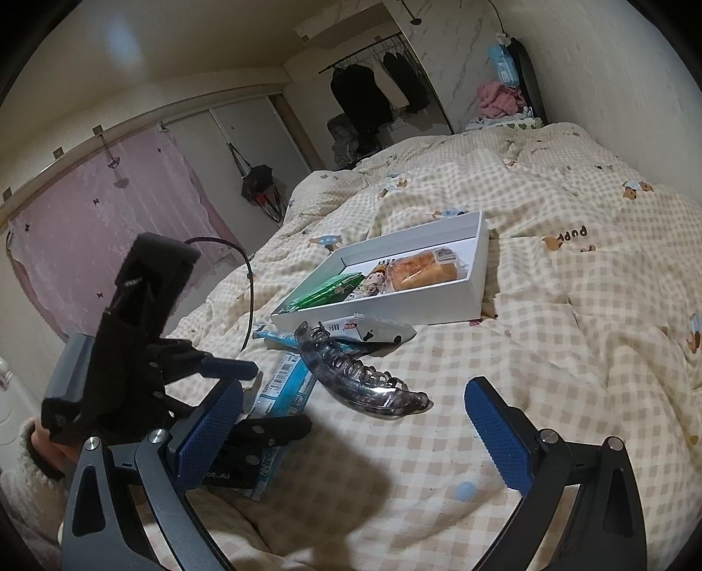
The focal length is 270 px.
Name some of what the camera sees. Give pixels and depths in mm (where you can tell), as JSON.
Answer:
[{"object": "soft cream checked duvet", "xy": [570, 330], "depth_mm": 157}, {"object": "box", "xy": [438, 302], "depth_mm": 221}, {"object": "pink curtain", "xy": [100, 228]}]

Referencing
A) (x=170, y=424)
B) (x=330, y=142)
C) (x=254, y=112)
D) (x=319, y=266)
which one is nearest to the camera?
(x=170, y=424)

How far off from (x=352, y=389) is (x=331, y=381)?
0.019m

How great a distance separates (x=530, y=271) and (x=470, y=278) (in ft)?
0.361

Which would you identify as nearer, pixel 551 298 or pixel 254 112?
pixel 551 298

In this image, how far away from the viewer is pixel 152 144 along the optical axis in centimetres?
123.7

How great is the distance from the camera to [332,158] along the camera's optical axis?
2795 mm

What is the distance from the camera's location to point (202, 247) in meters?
1.623

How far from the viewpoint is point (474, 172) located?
39.0 centimetres

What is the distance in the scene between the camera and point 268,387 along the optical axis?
0.205 metres

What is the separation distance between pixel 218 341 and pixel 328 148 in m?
2.876

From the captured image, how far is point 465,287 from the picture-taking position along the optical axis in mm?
202

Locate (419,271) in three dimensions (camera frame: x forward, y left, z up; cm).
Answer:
(25.2, -6.3, 2.8)

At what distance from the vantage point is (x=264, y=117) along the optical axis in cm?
216.3

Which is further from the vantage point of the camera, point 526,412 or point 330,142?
point 330,142

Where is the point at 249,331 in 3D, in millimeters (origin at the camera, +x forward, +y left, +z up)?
(385, 156, -46)

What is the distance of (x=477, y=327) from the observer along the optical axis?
7.77 inches

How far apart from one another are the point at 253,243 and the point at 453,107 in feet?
6.317
